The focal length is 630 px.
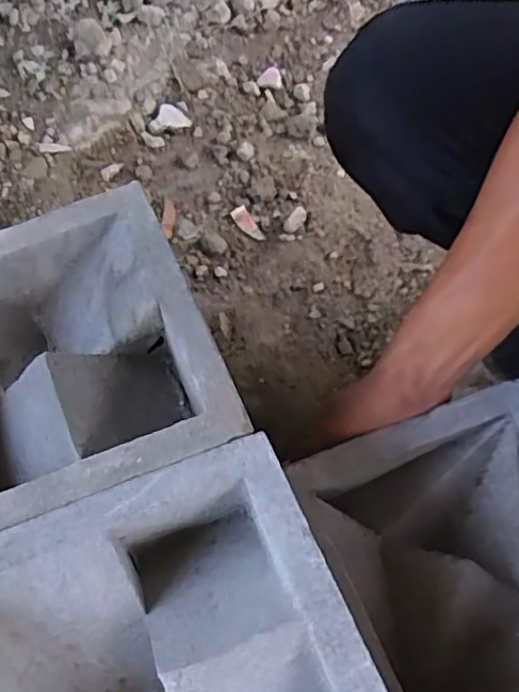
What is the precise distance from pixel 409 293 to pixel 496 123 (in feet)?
1.09

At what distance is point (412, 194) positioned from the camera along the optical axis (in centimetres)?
46.7

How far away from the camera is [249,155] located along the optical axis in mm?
883

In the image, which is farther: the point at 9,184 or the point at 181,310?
the point at 9,184

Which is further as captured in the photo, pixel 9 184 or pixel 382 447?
pixel 9 184

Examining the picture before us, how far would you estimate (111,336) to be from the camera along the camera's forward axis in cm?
40.6

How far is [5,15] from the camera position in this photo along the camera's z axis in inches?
36.26

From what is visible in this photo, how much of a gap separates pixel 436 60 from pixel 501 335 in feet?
0.62

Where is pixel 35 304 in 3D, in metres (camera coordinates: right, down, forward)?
(-0.166, -0.030, 0.448)

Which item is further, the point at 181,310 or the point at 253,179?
the point at 253,179

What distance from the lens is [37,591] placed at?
0.32m

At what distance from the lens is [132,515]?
0.33m

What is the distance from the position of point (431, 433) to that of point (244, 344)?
303 mm

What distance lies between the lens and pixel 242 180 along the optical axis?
0.86m

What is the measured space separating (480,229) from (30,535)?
32.3 centimetres

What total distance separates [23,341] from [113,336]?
0.08 metres

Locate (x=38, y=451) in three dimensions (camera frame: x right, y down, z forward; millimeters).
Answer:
(-134, 64, 364)

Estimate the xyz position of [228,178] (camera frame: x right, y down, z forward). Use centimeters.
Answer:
(-4.8, -22.2, 86.4)

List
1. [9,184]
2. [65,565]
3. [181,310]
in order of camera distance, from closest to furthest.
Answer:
[65,565]
[181,310]
[9,184]

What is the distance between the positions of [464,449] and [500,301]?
113 millimetres

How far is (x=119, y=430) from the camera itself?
37.4cm

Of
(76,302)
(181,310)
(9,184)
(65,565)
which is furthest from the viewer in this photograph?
(9,184)

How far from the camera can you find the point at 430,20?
17.68 inches
